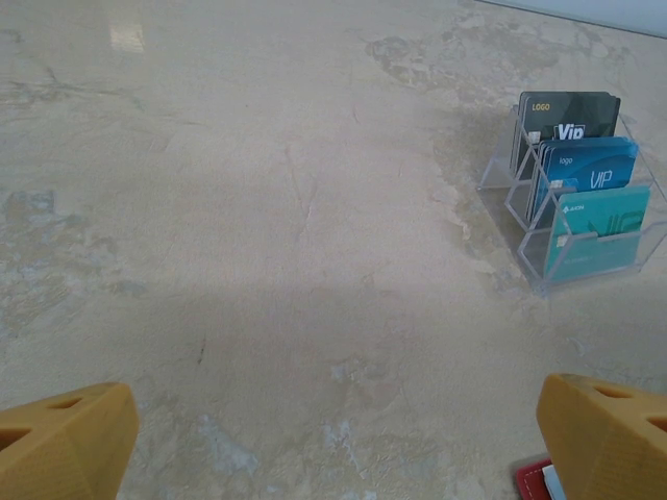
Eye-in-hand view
A string stretched from the spot at (572, 100) to the spot at (504, 428) would measure 22.5 centimeters.
The spot at (552, 61) appears at a camera distance of 46.5 centimeters.
Between the spot at (572, 100) and the spot at (120, 348), the one that lies farther from the camera is the spot at (572, 100).
The picture puts the spot at (601, 256) at a depth of 27.9 centimeters.
From the lens, the spot at (567, 322) is about 27.2 centimeters away.
The real-world distance between the spot at (567, 322) and the spot at (601, 256) is approximately 5.3 centimeters.
The distance from the camera to the spot at (504, 428) is 22.3 centimeters.
Going straight from the spot at (552, 61) to the spot at (347, 151) covers 32.1 centimeters.
